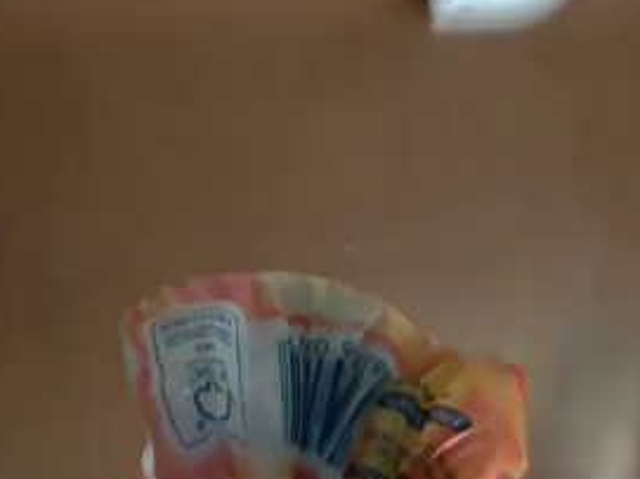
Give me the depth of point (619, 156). 520 mm
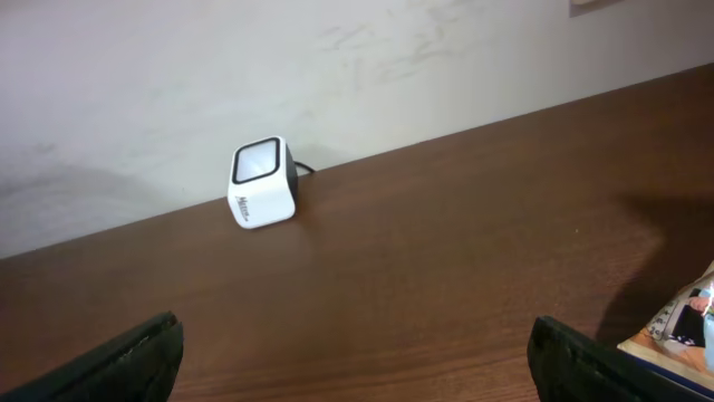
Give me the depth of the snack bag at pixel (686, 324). 198 mm
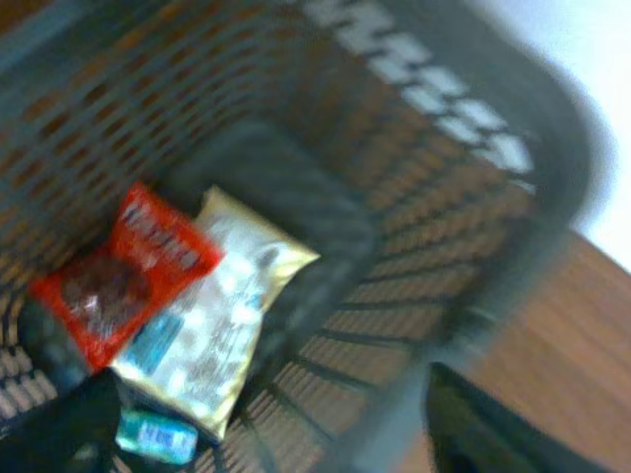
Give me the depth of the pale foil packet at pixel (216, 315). 411 mm
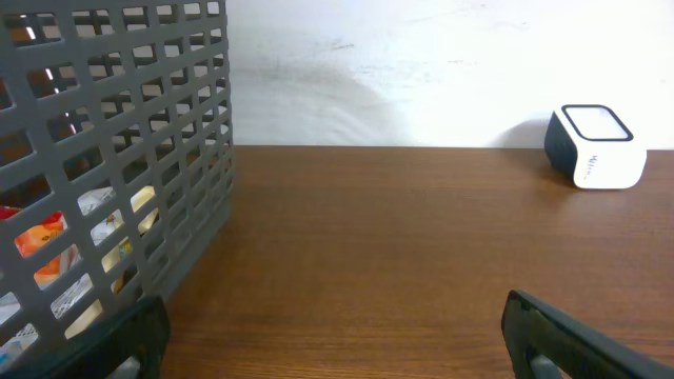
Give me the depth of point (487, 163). 548 mm
